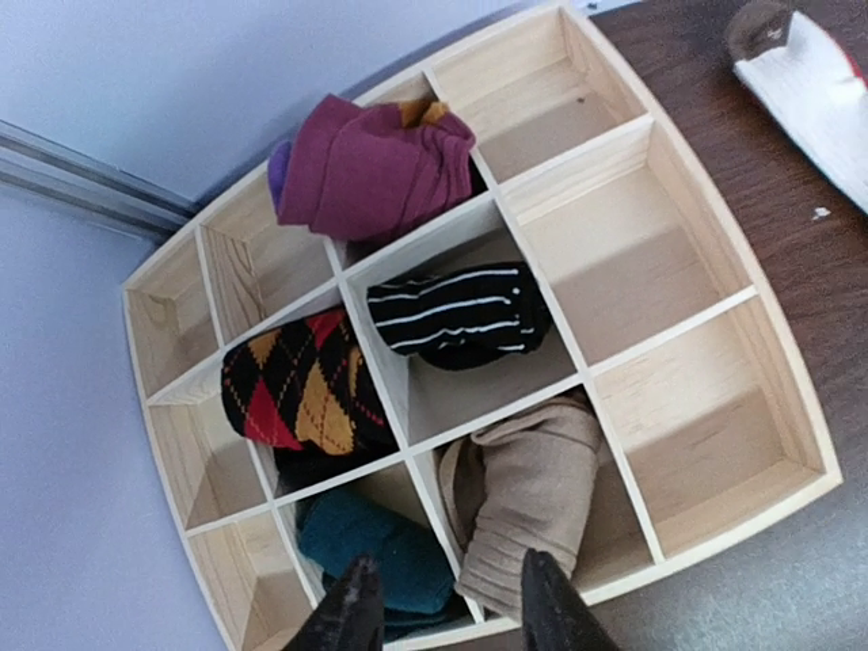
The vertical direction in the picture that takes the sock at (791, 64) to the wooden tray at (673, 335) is down.
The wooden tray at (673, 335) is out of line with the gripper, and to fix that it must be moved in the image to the left.
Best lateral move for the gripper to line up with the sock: right.
